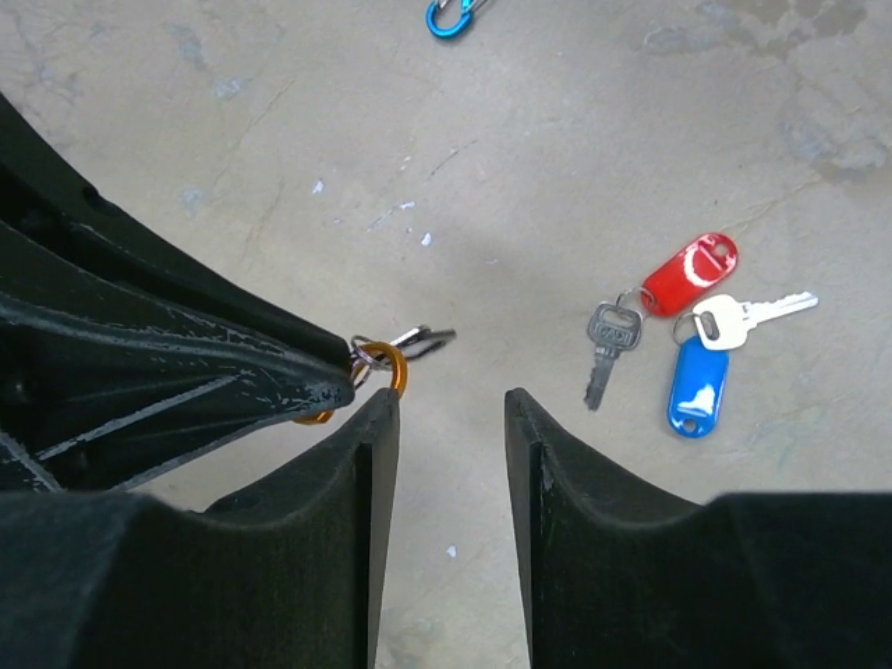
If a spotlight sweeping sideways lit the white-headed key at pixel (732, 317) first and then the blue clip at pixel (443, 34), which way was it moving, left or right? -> left
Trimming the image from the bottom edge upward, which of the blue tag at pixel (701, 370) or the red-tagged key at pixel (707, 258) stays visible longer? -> the red-tagged key
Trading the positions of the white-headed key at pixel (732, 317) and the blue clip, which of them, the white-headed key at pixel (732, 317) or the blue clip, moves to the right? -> the blue clip
